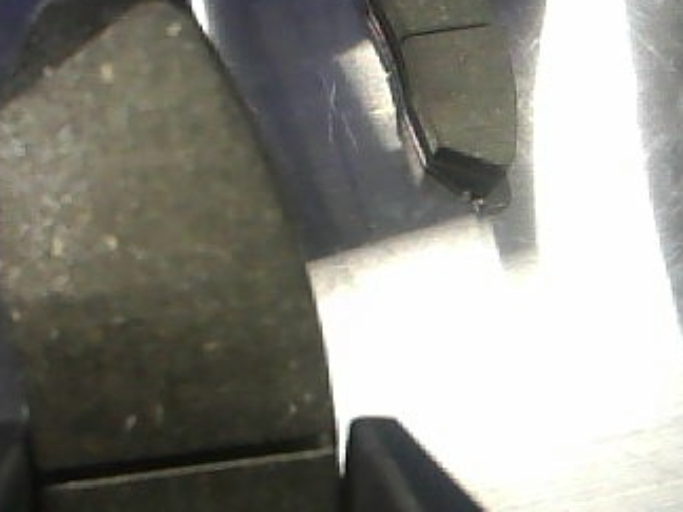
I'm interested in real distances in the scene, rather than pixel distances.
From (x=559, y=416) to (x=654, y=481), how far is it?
0.03 m

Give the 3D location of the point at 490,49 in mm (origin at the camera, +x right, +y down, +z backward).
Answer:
(49, -69, -359)

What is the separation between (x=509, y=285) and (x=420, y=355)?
0.04 meters

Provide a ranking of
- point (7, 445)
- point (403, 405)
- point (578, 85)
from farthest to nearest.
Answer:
point (578, 85), point (403, 405), point (7, 445)

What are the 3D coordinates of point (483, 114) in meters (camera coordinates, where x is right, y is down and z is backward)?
(0.045, -0.046, -0.348)

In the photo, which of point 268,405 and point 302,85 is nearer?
point 268,405

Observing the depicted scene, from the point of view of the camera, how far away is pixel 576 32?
0.38 m

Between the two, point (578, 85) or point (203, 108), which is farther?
point (578, 85)

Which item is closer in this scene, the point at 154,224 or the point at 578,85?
the point at 154,224

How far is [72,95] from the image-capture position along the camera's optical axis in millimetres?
110

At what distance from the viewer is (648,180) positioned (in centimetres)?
36.0

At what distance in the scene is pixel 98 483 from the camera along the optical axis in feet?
0.37

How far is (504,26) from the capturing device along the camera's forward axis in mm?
376

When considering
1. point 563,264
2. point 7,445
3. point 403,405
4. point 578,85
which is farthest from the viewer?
point 578,85

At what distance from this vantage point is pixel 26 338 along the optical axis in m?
0.11

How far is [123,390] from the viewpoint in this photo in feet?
0.37

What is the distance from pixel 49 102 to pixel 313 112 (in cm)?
23.8

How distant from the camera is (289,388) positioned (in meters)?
0.12

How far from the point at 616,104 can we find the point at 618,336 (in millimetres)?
85

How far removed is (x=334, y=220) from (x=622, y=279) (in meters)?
0.09

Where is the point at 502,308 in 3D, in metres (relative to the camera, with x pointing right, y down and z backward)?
(0.048, 0.016, -0.328)

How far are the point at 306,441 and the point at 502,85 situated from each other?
254 millimetres

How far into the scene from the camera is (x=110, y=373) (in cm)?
11.2
